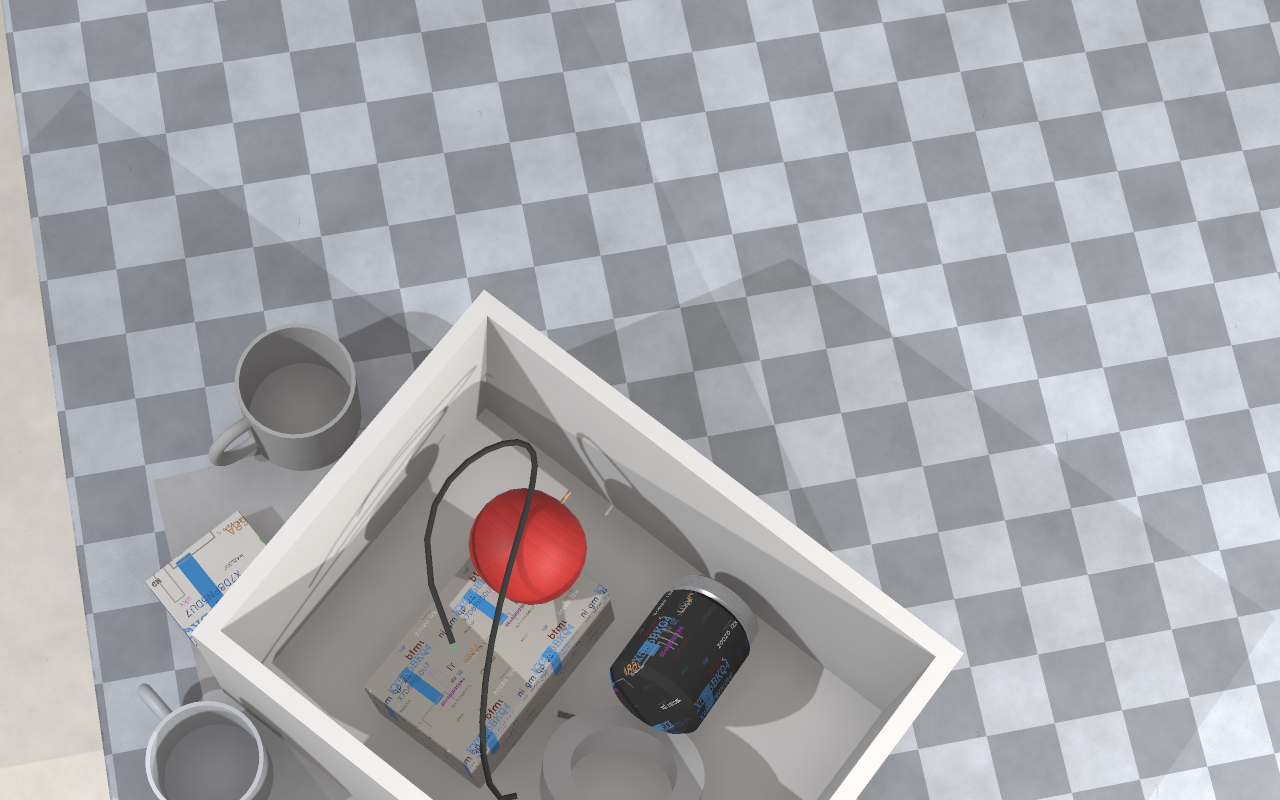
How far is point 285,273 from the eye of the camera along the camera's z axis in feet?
6.099

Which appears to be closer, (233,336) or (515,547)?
(515,547)

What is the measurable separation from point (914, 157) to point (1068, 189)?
125 millimetres

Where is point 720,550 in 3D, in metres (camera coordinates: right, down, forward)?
(0.057, 0.107, 1.721)

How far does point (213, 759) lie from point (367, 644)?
13.7cm

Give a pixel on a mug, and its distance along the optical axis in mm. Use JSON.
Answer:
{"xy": [205, 752], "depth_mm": 1746}

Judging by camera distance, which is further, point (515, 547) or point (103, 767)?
point (103, 767)

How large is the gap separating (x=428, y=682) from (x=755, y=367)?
0.363 meters

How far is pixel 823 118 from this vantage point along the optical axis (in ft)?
6.318

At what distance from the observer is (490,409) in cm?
183.0

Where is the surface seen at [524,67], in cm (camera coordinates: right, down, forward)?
(-9.1, -26.3, 192.1)

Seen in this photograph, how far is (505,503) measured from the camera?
166.7cm

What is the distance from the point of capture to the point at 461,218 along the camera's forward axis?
1.881 metres

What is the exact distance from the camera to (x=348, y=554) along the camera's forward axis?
5.743 feet

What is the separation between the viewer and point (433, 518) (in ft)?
5.386

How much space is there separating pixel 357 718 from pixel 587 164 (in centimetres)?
46.8

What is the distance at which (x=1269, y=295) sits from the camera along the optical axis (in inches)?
75.08

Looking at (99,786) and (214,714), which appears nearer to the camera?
(214,714)
